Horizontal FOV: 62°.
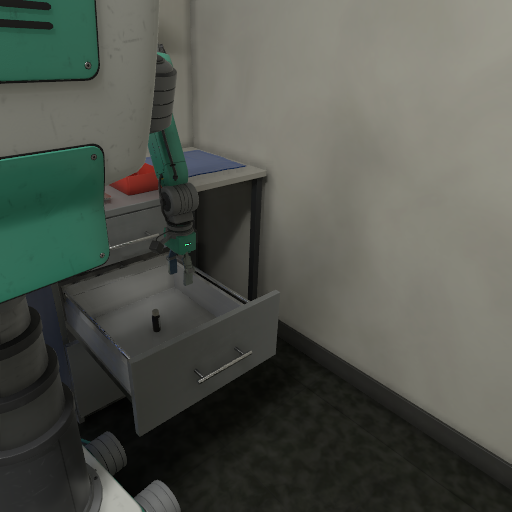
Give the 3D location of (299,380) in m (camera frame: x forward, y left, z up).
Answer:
(1.631, -0.167, -0.479)

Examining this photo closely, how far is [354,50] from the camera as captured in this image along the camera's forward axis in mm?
1236

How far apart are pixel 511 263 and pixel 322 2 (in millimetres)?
918

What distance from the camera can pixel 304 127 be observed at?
4.757ft

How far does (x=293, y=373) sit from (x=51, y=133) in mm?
1406

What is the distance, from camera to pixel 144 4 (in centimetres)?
46.0

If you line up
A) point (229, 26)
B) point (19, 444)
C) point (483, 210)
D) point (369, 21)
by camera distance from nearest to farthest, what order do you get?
point (19, 444), point (483, 210), point (369, 21), point (229, 26)

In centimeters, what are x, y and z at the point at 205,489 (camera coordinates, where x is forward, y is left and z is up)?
(122.1, 14.5, -67.2)

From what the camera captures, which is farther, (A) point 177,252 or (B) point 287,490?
(B) point 287,490

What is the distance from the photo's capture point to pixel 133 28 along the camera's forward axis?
46.0cm

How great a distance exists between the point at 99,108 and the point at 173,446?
1.169m

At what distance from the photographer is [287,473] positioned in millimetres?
1276

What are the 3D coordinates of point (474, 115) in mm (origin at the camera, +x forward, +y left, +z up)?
(1051, -541, 348)

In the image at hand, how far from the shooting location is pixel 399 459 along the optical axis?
133.5 centimetres

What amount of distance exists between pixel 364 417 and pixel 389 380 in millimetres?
156

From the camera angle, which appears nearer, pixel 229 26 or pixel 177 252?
pixel 177 252

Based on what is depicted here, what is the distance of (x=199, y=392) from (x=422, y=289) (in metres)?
0.729

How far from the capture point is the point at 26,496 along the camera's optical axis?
0.628m

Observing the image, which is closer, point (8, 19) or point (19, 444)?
point (8, 19)

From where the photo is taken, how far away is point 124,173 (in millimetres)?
533

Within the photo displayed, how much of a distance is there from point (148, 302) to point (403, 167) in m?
0.906

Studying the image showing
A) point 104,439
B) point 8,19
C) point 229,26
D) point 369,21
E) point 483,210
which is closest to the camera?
point 8,19

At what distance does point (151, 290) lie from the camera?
144.4cm
